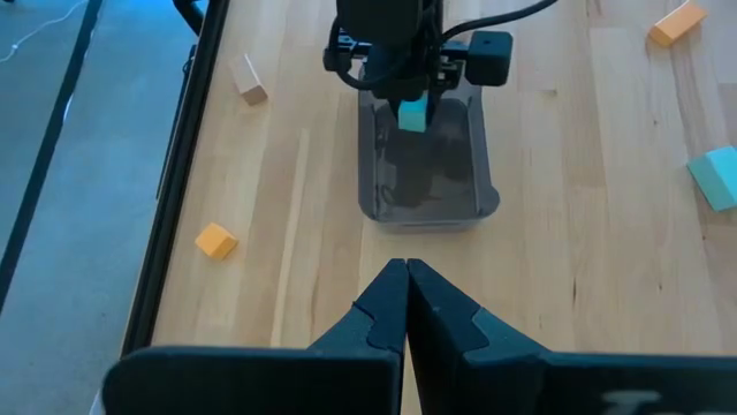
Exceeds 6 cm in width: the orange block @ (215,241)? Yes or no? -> No.
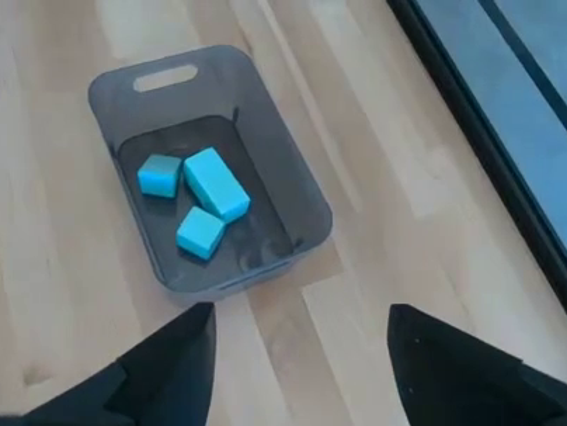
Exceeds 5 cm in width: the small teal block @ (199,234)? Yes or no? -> No.
